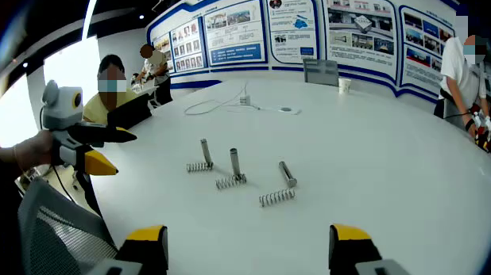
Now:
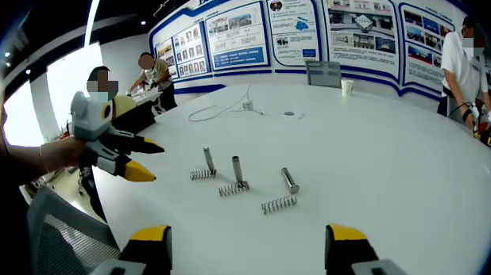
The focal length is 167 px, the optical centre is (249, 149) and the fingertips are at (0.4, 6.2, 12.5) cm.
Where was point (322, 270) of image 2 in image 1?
[325, 270]
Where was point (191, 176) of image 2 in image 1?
[187, 168]
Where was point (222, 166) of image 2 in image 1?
[219, 158]
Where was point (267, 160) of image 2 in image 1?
[264, 152]
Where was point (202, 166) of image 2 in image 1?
[199, 159]
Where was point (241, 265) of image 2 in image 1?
[239, 261]
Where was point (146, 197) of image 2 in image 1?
[140, 191]
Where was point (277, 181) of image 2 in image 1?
[275, 174]
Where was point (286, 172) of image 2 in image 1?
[284, 165]
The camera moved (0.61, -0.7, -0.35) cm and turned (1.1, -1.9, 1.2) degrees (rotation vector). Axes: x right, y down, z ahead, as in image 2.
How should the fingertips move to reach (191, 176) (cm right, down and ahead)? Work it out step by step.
In image 1: (187, 168)
Lens distortion: small
With the camera's turn undone = (187, 168) rotated by (-1.1, 1.9, -1.2) degrees = (194, 172)
Shift in y = 172 - 176 = -4 px, too small to triangulate
Depth ≈ 31.8 cm
Right of the camera ≈ -11.7 cm
Down from the camera ≈ 5.4 cm
From the fingertips = (right, down, depth) - fingertips = (-11.7, 5.4, 31.8) - (0.4, 6.2, 12.5) = (-12.1, -0.8, 19.3) cm
Would closing now pinch that exact spot? no
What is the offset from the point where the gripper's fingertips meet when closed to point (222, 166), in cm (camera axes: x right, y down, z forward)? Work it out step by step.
In image 1: (219, 158)
Lens distortion: small
With the camera's turn undone = (219, 158) rotated by (-1.1, 1.9, -1.2) degrees = (225, 162)
Shift in y = 162 - 166 = -4 px, too small to triangulate
Depth ≈ 34.9 cm
Right of the camera ≈ -5.8 cm
Down from the camera ≈ 3.5 cm
From the fingertips = (right, down, depth) - fingertips = (-5.8, 3.5, 34.9) - (0.4, 6.2, 12.5) = (-6.2, -2.7, 22.4) cm
Would closing now pinch that exact spot? no
